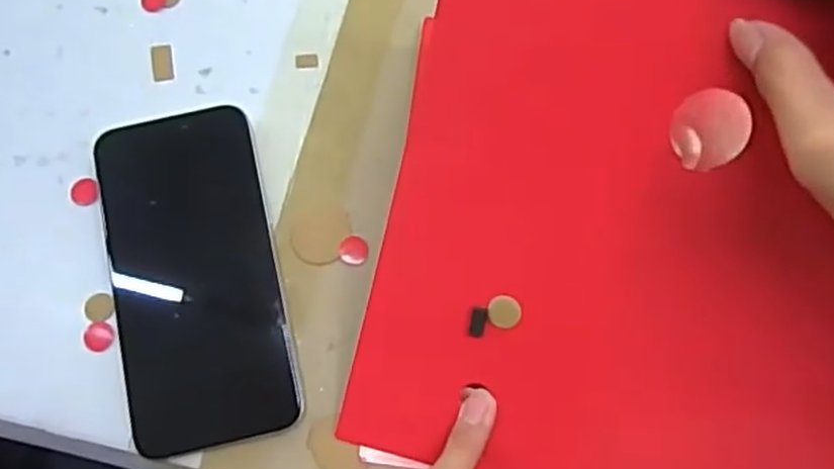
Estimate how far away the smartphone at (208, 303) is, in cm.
34.1
